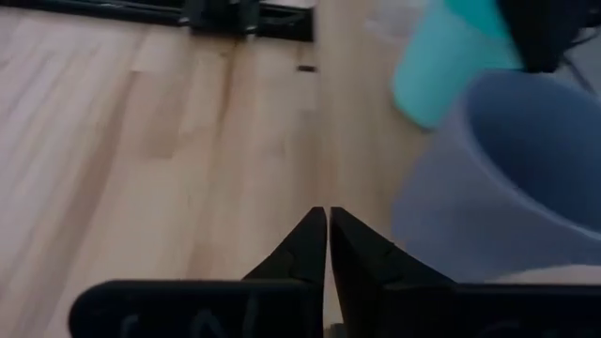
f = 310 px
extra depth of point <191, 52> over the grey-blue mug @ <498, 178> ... 36.5 cm.
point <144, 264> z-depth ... 30.6 cm.
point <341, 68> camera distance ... 29.0 cm.
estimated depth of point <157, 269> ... 30.4 cm.
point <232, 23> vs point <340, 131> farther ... Point <232, 23>.
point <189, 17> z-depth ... 49.7 cm.
